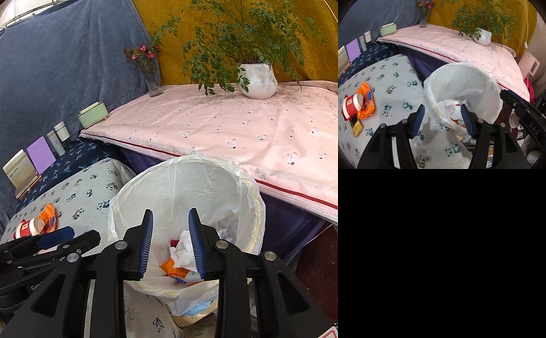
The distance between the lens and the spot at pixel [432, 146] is 137 mm.
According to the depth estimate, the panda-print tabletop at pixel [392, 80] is 248 mm from the camera.
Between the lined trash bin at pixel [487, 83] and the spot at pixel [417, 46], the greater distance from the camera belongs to the spot at pixel [417, 46].
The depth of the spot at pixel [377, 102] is 183 mm.
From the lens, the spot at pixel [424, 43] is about 375 mm away.
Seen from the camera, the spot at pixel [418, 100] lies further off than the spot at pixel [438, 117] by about 32 mm.
